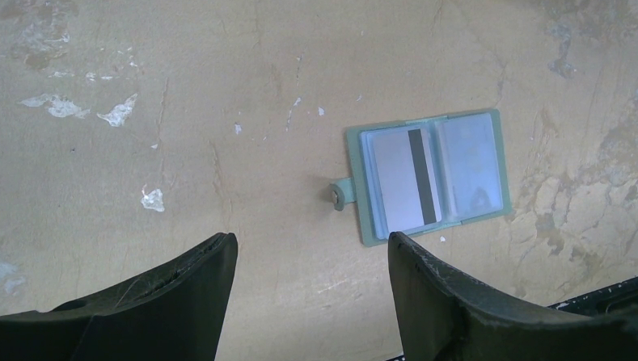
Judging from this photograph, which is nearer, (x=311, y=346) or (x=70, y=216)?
(x=70, y=216)

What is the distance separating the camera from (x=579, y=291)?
0.363m

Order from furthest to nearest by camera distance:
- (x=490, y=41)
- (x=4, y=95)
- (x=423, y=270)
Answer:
(x=490, y=41) → (x=4, y=95) → (x=423, y=270)

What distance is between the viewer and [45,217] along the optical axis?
25.2 cm

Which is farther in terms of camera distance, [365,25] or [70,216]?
[365,25]

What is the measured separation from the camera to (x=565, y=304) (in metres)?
0.356

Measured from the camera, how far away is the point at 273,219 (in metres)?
0.289

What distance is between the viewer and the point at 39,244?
0.824 feet

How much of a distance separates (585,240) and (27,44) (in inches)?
21.03

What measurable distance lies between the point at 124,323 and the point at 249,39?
26.2 cm

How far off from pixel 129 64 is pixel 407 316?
26.6 cm

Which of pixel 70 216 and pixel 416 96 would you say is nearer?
pixel 70 216

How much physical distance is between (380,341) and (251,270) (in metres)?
0.134

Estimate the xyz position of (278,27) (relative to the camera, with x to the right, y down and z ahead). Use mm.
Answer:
(-33, -128, 291)

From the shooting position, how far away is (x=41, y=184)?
0.826 ft

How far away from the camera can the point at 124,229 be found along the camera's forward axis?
264 millimetres

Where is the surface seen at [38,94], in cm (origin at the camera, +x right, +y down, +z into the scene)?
(-20.0, -6.1, 25.2)

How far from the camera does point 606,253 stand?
37.1 centimetres

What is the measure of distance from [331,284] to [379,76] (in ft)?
0.622

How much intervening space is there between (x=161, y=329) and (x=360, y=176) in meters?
0.235

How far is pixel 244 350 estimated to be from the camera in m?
0.283

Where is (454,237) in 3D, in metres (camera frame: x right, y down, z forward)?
(0.130, 0.054, 0.328)

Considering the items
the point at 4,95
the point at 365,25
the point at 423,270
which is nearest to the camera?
the point at 423,270
